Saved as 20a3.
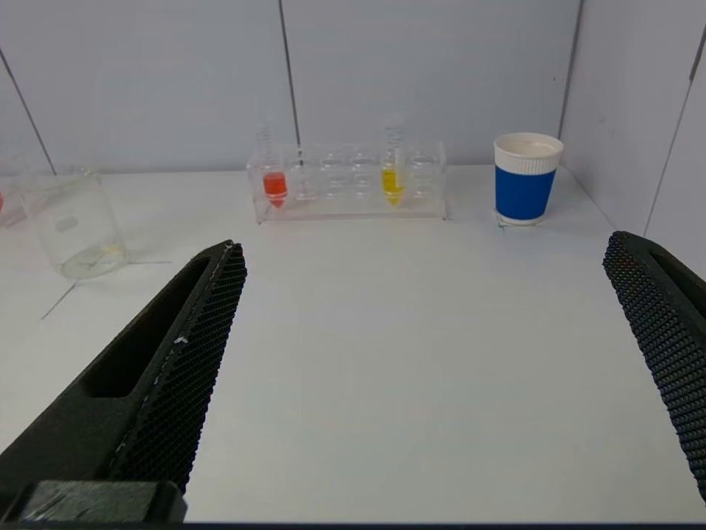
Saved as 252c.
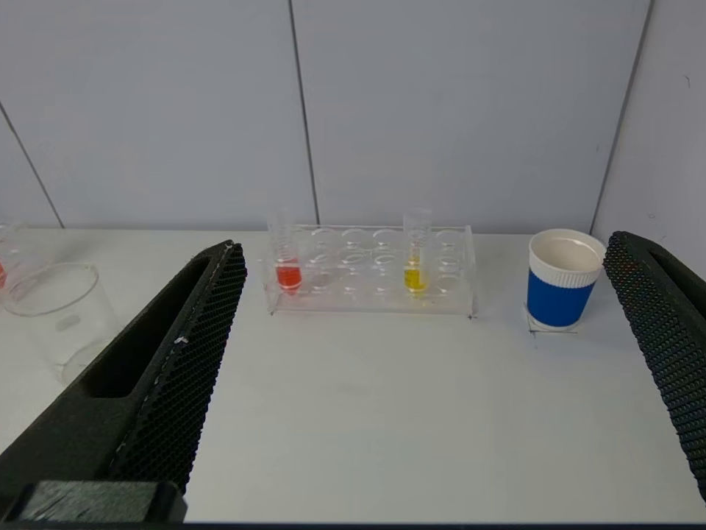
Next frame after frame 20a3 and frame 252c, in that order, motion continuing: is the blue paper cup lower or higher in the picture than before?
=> Lower
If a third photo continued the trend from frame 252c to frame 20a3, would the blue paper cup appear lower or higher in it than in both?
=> Higher
